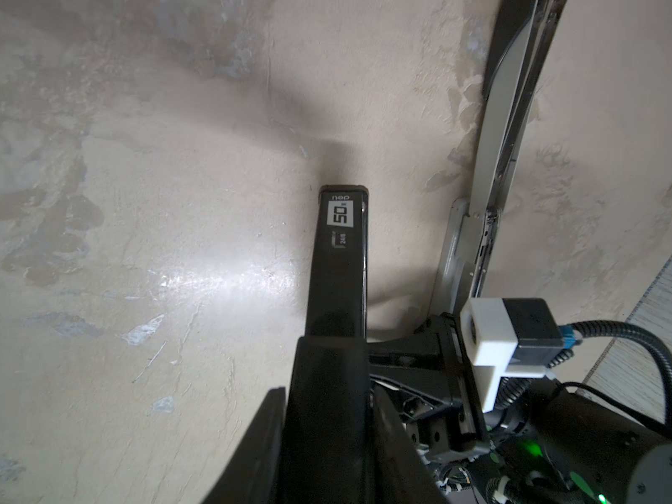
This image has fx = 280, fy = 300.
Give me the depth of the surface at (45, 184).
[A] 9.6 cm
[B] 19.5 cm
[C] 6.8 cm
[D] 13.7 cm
D
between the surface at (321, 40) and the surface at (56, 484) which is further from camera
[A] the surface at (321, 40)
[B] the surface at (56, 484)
B
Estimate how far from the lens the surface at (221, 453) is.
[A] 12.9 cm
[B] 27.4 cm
B
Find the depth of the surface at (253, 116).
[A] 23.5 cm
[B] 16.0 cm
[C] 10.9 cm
B
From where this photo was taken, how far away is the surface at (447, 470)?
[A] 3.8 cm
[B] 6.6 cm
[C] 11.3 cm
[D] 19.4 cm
B
